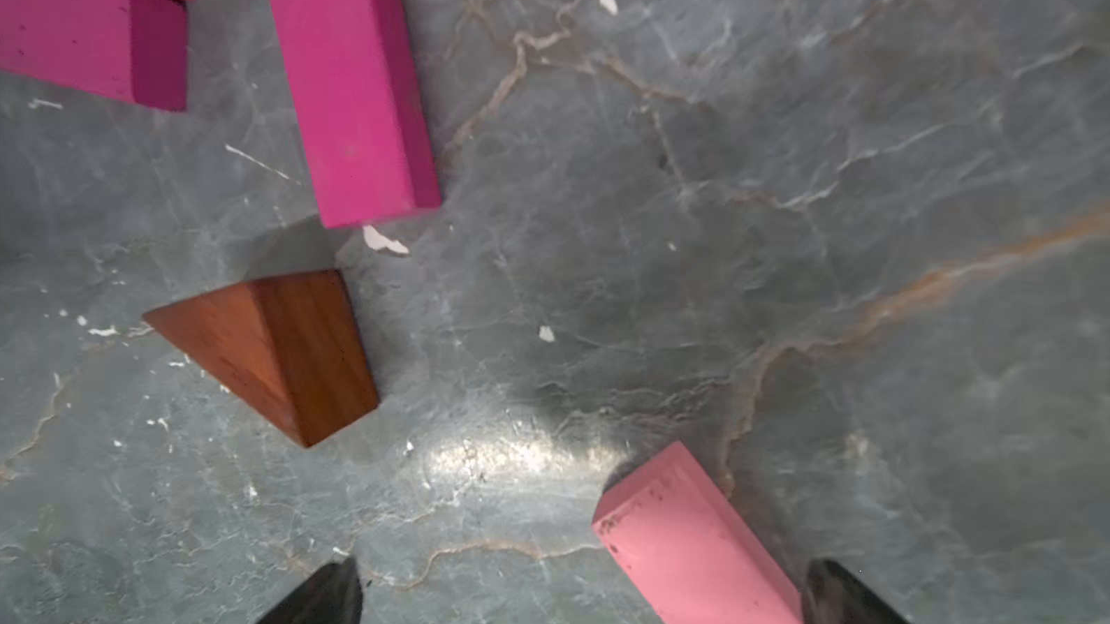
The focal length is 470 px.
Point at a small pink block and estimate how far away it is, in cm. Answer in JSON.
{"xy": [338, 9], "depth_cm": 11.2}
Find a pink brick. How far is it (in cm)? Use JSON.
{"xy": [86, 32], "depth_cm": 13.1}
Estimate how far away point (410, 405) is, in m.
0.14
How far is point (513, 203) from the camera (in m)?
0.12
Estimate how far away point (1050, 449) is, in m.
0.10
